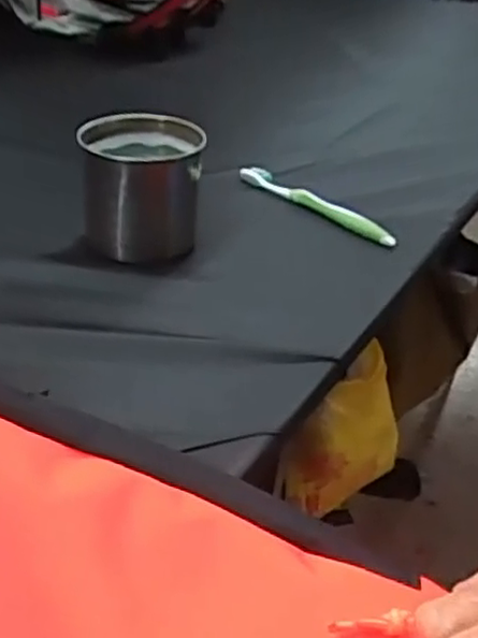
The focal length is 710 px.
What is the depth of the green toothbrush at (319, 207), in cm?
68.4
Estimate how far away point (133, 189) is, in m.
0.563
